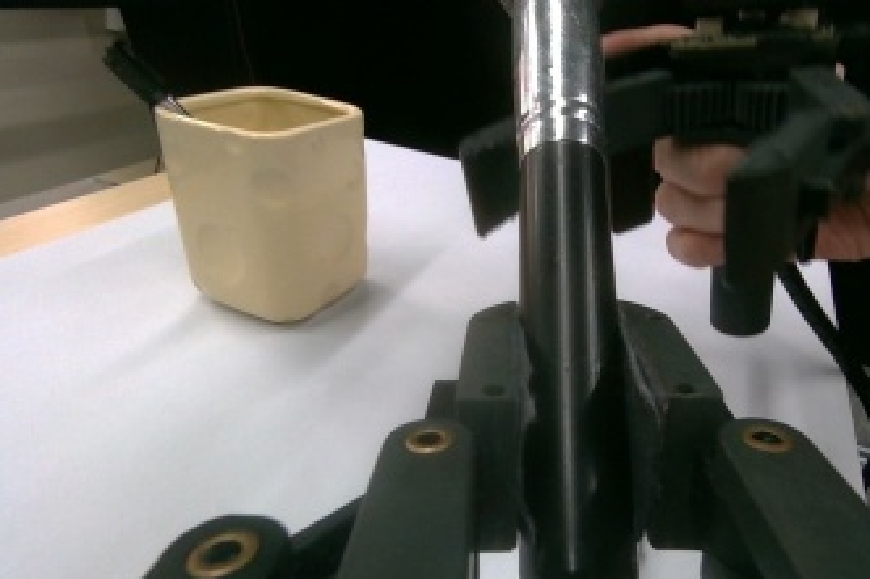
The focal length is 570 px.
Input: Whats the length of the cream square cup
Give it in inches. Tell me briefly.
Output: It's about 5 inches long.
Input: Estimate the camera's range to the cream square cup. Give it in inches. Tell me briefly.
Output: 10 inches.
